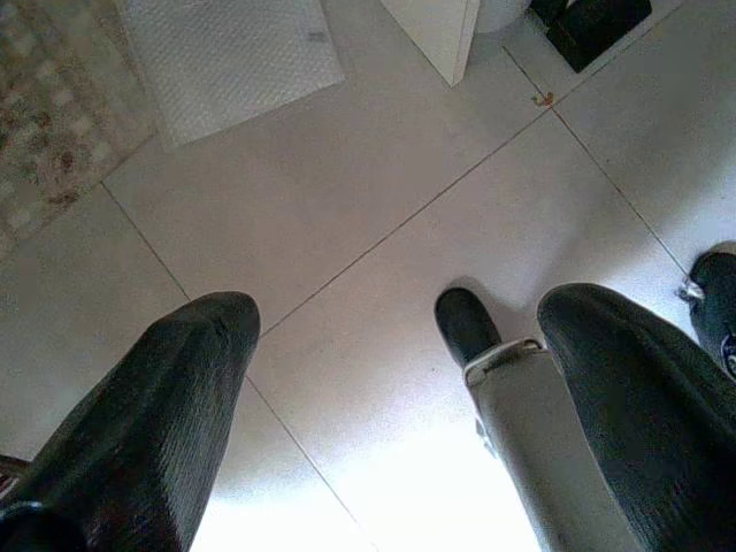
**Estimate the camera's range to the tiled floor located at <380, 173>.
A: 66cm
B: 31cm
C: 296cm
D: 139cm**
A: 66cm

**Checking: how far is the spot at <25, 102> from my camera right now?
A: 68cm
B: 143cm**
A: 68cm

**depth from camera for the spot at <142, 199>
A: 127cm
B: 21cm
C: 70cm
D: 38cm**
C: 70cm

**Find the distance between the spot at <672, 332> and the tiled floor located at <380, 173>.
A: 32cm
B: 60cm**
B: 60cm

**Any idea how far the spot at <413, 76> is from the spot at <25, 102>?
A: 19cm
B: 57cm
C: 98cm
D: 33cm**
B: 57cm

